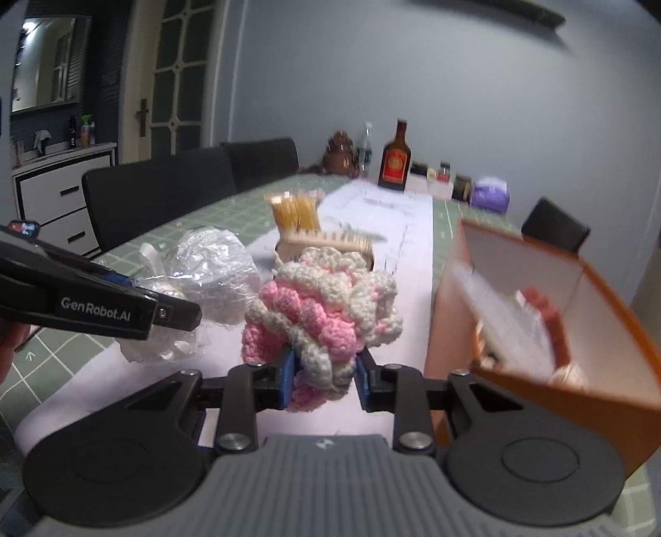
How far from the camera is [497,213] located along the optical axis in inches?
39.78

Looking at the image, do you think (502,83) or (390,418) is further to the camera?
(502,83)

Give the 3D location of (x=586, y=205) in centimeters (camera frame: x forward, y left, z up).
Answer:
(93.3, -109.1, 30.7)

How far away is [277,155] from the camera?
98.9cm

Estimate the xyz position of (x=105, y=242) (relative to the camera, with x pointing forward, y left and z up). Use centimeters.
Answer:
(42.8, 37.6, 6.2)

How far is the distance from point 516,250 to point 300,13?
1305 millimetres

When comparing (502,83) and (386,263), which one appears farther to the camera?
(502,83)

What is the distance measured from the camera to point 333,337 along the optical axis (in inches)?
5.03

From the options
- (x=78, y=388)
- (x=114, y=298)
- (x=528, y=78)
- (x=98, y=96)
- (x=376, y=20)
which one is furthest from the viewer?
(x=98, y=96)

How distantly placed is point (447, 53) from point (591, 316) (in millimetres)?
1099

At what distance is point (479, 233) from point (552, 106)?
40.19 inches

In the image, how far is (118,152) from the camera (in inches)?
61.09

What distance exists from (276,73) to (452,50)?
0.738 metres

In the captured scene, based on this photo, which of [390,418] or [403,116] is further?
[403,116]

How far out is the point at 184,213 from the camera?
1.991 ft

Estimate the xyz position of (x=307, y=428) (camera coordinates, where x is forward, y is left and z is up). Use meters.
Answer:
(0.218, 0.015, -0.115)

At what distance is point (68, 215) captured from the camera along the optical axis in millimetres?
1345

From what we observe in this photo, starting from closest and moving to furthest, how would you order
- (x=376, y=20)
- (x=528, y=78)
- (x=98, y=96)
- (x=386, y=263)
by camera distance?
(x=386, y=263) → (x=528, y=78) → (x=376, y=20) → (x=98, y=96)

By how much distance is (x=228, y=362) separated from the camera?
26.9 cm

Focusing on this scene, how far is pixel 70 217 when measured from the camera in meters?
1.364

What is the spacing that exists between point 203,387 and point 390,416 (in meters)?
0.194

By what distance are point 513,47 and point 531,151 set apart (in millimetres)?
441

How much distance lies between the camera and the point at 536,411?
5.8 centimetres
